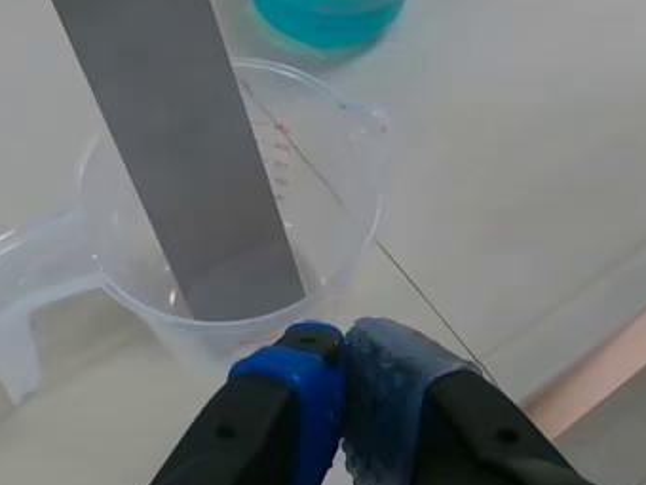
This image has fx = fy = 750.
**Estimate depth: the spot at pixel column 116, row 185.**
32.3 cm

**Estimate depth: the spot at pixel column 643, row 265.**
32.6 cm

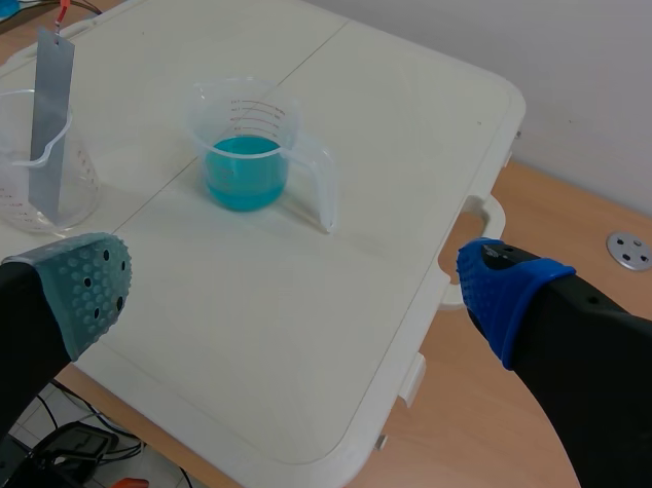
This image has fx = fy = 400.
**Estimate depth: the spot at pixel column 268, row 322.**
32.3 cm

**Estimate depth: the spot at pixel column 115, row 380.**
28.9 cm

